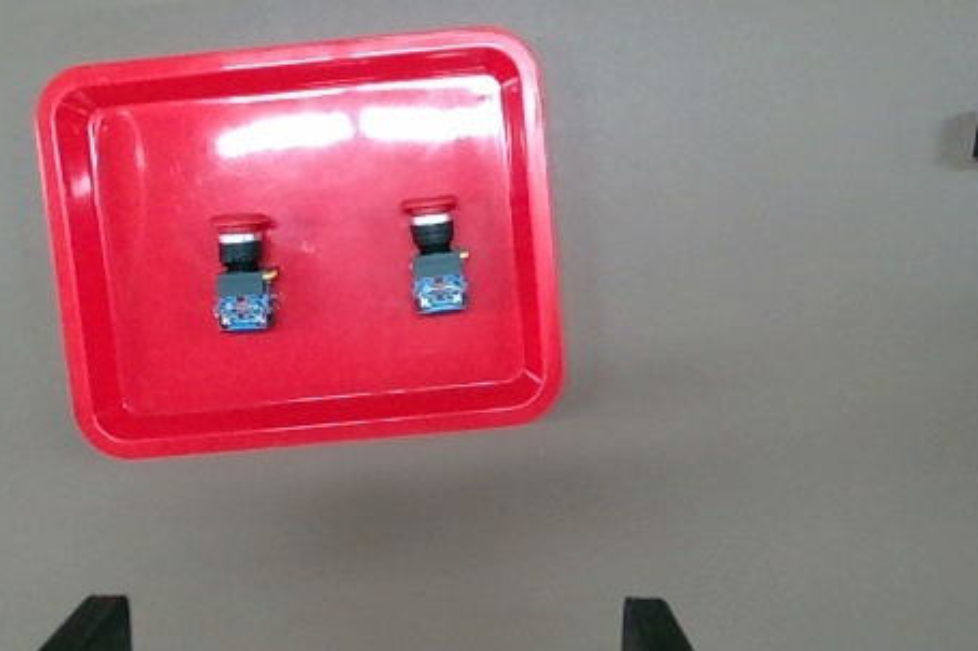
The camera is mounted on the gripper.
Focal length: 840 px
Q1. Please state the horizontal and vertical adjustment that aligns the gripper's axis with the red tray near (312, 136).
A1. Move the gripper 7.2 centimetres left and 13.9 centimetres up.

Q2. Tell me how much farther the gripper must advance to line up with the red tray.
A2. Around 41.9 centimetres to go.

